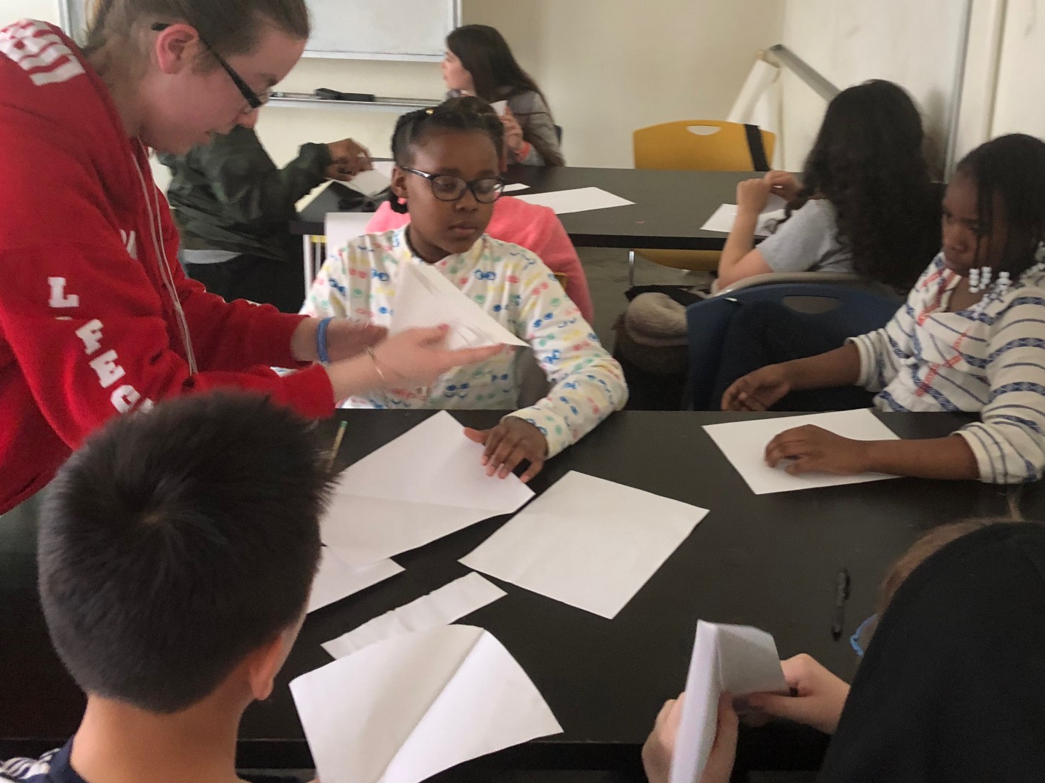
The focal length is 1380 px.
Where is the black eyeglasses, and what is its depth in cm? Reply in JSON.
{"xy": [230, 73], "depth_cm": 143.5}
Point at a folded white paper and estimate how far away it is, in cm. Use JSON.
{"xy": [587, 541], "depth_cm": 145.2}
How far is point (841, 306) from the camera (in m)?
2.123
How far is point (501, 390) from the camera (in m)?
1.883
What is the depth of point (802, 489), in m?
1.546
